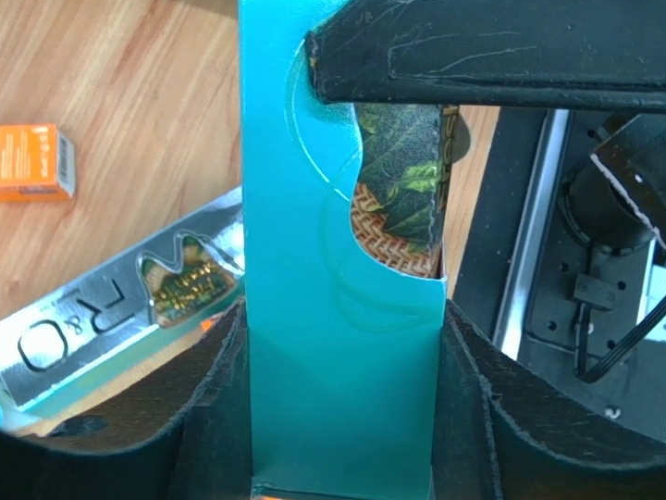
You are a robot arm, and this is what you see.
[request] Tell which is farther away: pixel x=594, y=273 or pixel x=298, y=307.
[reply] Pixel x=594, y=273
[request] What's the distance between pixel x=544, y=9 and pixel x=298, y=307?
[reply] Around 7.0 cm
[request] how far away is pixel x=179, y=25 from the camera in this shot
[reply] Around 41.9 cm
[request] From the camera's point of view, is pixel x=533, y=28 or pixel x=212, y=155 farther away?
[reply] Pixel x=212, y=155
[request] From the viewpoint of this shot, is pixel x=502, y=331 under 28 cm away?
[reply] No
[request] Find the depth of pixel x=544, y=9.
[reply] Around 9.5 cm
